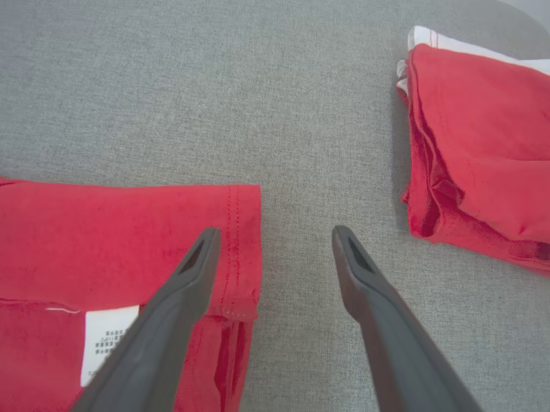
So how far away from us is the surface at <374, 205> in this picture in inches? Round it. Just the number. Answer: 7
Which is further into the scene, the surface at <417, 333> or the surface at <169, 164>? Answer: surface at <169, 164>
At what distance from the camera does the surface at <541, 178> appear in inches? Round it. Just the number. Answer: 6
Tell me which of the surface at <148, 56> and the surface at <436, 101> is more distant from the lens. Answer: surface at <148, 56>
